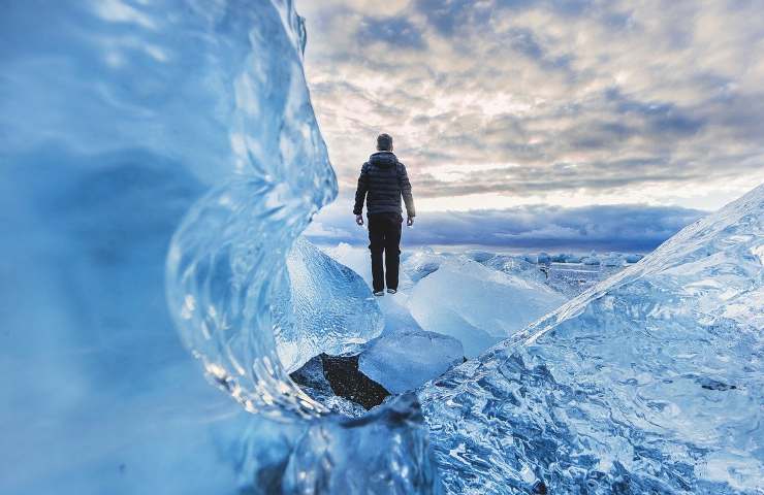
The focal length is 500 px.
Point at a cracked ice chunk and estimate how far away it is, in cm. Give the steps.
Pixel: (479, 304)
Opposite edges: (409, 302), (560, 304)
Size in the image = √((560 − 409)² + (304 − 302)²) = 151 px
True size ≈ 133.3 cm
Depth = focal length × true size / size in the image = 500 × 133.3 / 151 = 441.4 cm
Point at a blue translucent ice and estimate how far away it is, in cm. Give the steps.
Pixel: (323, 308)
Opposite edges: (317, 248), (326, 353)
Size in the image = √((326 − 317)² + (353 − 248)²) = 105 px
True size ≈ 87.5 cm
Depth = focal length × true size / size in the image = 500 × 87.5 / 105 = 416.7 cm
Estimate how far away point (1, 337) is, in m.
1.659
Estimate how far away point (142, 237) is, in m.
1.728
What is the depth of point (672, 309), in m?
2.351
